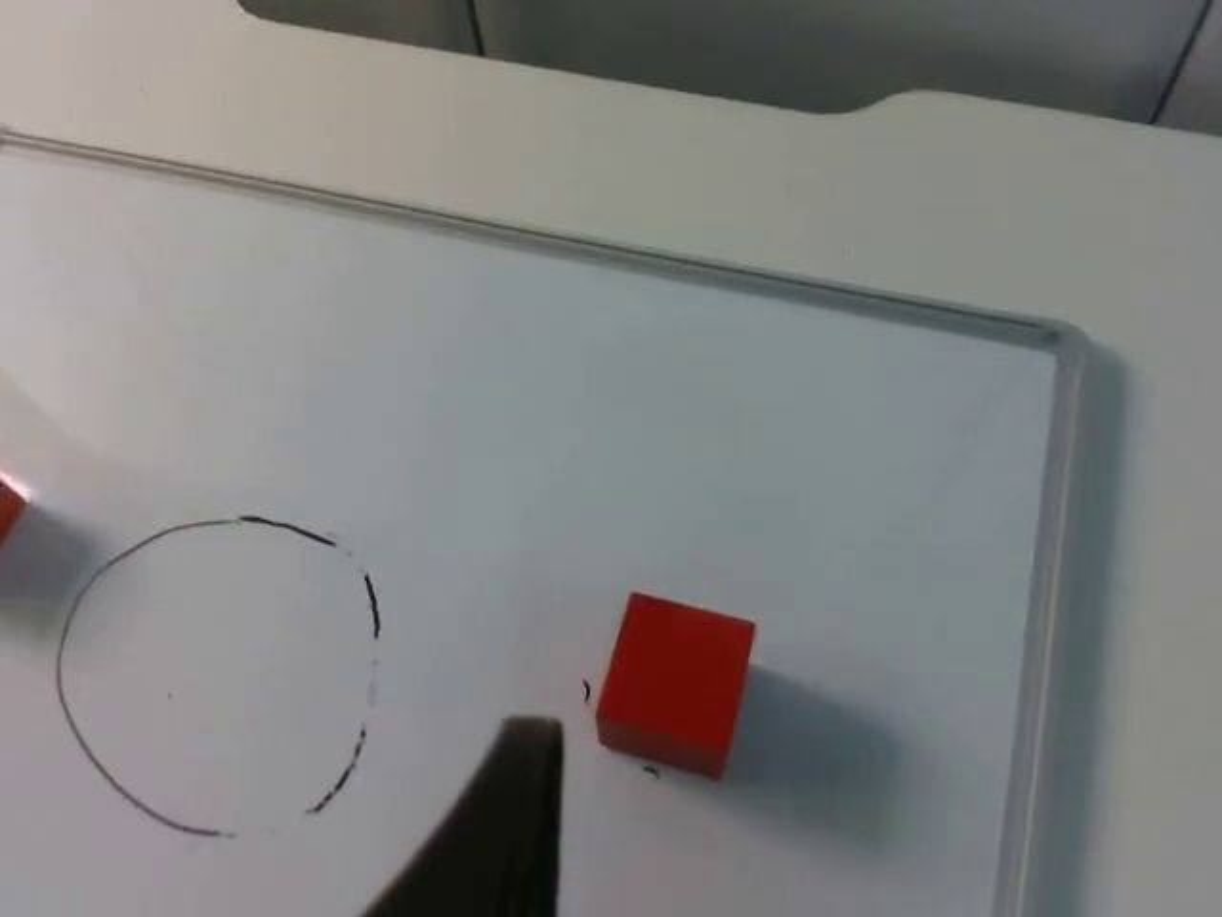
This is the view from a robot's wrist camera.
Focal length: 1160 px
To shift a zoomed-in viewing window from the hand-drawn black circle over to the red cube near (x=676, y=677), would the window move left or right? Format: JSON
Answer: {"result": "right"}
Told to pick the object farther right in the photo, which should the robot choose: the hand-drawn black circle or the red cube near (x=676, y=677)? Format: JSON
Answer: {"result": "the red cube"}
